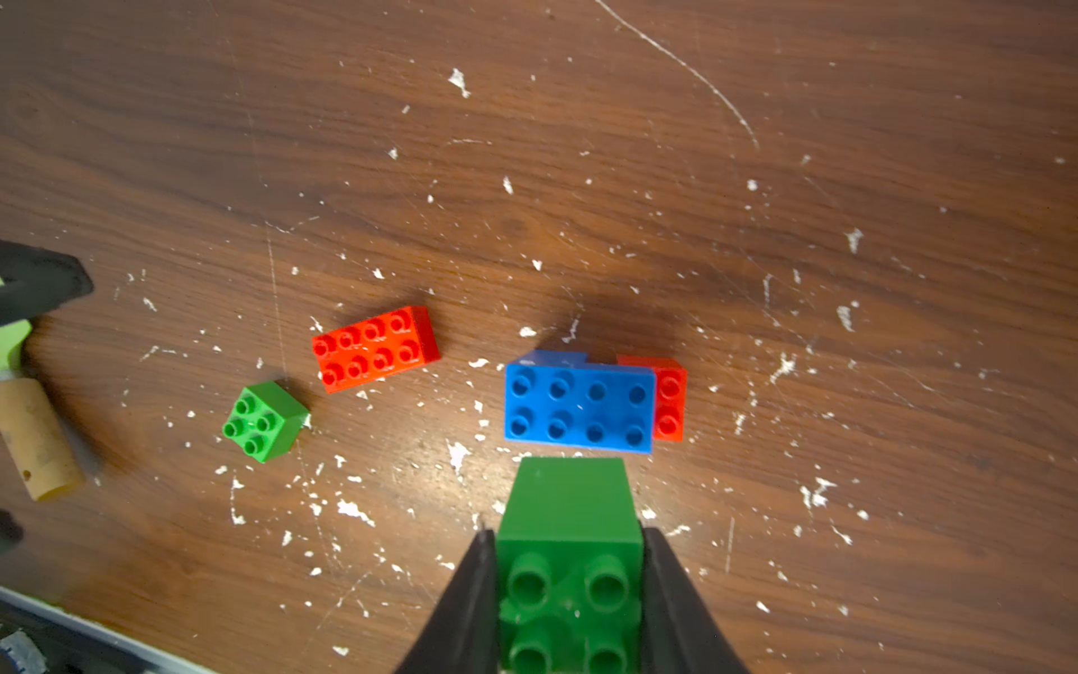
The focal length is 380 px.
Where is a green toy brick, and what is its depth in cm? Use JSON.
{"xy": [570, 537], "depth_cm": 7.8}
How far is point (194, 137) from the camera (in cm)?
24.0
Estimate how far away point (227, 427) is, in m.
0.225
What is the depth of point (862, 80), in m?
0.184
